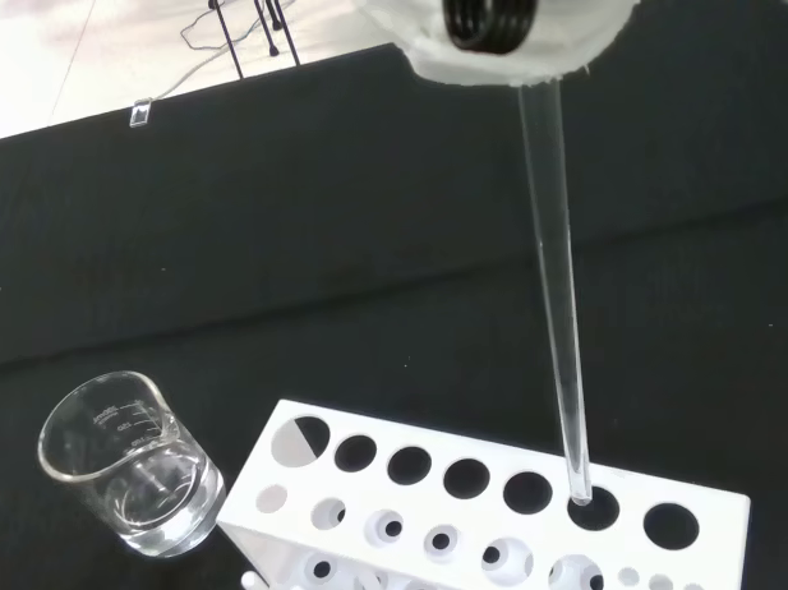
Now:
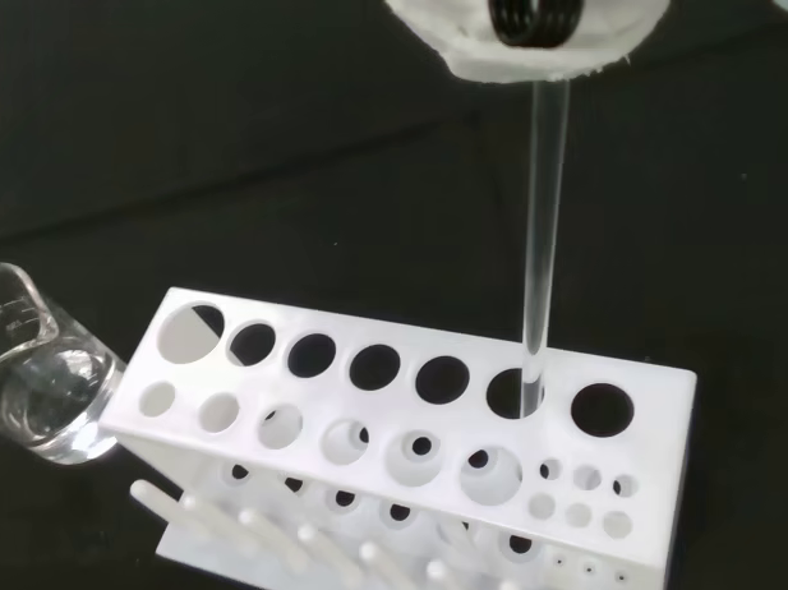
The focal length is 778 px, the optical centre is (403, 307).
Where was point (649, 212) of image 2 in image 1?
[688, 353]
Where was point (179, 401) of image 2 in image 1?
[290, 500]
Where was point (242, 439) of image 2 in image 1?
[349, 537]
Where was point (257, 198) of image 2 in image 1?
[332, 320]
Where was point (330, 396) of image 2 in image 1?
[428, 502]
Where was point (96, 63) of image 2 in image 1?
[185, 193]
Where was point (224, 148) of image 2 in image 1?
[302, 274]
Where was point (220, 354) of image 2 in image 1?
[328, 460]
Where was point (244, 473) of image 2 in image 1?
[327, 571]
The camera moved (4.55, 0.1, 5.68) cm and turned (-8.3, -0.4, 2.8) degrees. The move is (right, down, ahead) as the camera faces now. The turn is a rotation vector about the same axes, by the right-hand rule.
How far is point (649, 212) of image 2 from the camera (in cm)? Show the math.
Same point in image 1: (688, 353)
Lens distortion: small
With the camera's turn undone = (688, 353) rotated by (8.3, 0.4, -2.8) degrees = (694, 226)
Disparity in x = 694 − 649 = 45 px
Pixels from centre = 694 − 403 = 291 px
Depth = (focal length × move right − pixels from centre × move ahead) / disparity = (778 × 4.55 − 291 × 5.68) / 45 = (3539.9 − 1652.88) / 45 = 1887.02 / 45 = 41.9 cm
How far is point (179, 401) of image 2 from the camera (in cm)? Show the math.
Same point in image 1: (290, 500)
Lens distortion: small
With the camera's turn undone = (290, 500) rotated by (8.3, 0.4, -2.8) degrees = (305, 389)
Disparity in x = 305 − 179 = 126 px
Pixels from centre = 305 − 403 = -98 px
Depth = (focal length × move right − pixels from centre × move ahead) / disparity = (778 × 4.55 − (-98) × 5.68) / 126 = (3539.9 − (-556.64)) / 126 = 4096.54 / 126 = 32.5 cm
